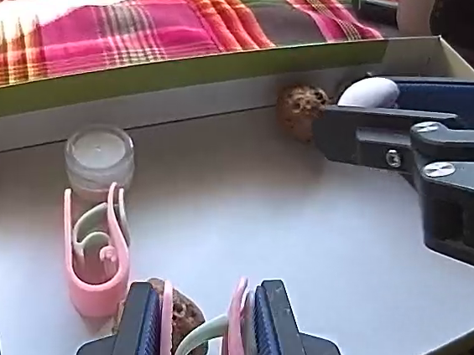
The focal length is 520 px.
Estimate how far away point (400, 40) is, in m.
0.247
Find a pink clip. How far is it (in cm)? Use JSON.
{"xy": [99, 297], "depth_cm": 15.9}
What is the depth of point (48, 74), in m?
0.256
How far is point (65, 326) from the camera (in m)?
0.164
